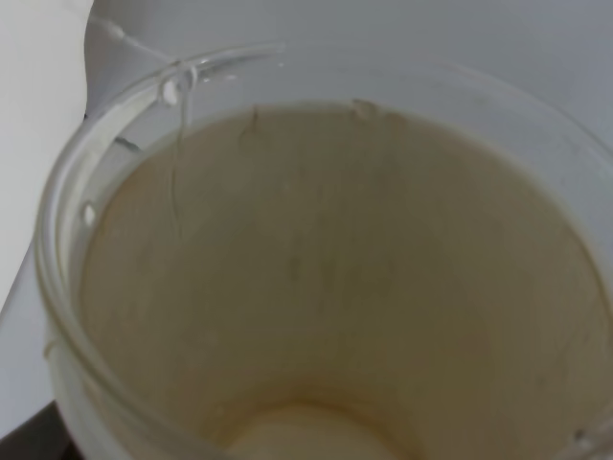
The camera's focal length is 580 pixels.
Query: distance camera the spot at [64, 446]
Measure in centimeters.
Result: 7.7 centimeters
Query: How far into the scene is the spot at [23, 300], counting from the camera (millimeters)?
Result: 304 millimeters
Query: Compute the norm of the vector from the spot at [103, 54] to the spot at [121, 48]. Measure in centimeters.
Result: 1.0 centimeters
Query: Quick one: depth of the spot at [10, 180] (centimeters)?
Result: 26.4 centimeters
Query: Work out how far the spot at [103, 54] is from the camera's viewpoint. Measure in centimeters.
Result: 26.6 centimeters
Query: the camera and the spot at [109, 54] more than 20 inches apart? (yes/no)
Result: No
